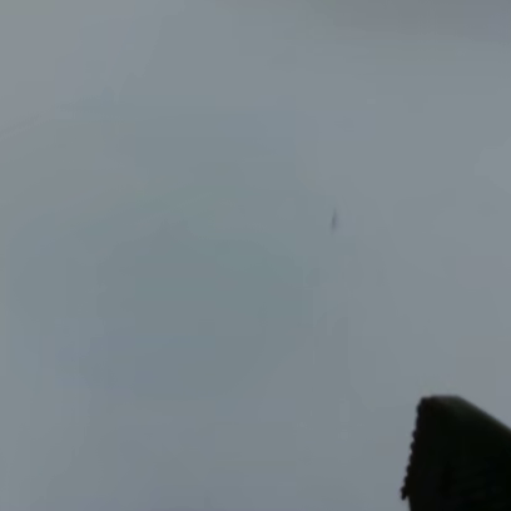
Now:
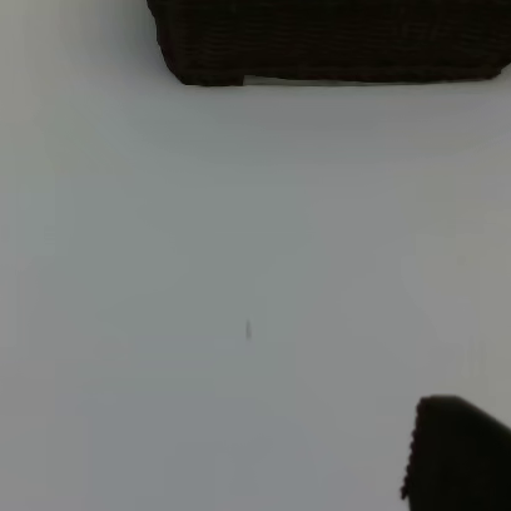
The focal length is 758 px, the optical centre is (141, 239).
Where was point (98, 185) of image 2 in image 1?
[205, 43]
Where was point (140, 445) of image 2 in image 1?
[218, 321]
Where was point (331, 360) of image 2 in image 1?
[422, 262]
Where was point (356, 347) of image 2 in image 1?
[450, 253]
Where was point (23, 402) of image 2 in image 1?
[109, 264]
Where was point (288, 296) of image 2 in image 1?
[389, 190]
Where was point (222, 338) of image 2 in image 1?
[313, 226]
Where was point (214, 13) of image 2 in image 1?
out of view
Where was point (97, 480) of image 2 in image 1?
[172, 348]
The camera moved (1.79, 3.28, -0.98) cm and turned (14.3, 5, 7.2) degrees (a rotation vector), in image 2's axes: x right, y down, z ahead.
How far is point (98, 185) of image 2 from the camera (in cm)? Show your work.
In image 1: (205, 43)
Lens distortion: small
With the camera's turn undone = (205, 43) rotated by (-14.3, -5, -7.2) degrees = (125, 234)
Parallax in y = 234 - 185 = 49 px
Pixels from centre = 234 - 239 = -5 px
Depth = (focal length * move down - pixels from centre * move ahead) / parallax = (758 * 3.28 - (-5) * (-0.98)) / 49 = (2486.24 - 4.9) / 49 = 2481.34 / 49 = 50.6 cm
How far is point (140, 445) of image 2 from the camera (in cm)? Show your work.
In image 1: (218, 321)
Lens distortion: small
With the camera's turn undone = (218, 321) rotated by (-14.3, -5, -7.2) degrees = (177, 514)
Parallax in y = 514 - 445 = 69 px
Pixels from centre = 514 - 239 = 275 px
Depth = (focal length * move down - pixels from centre * move ahead) / parallax = (758 * 3.28 - 275 * (-0.98)) / 69 = (2486.24 - (-269.5)) / 69 = 2755.74 / 69 = 39.9 cm
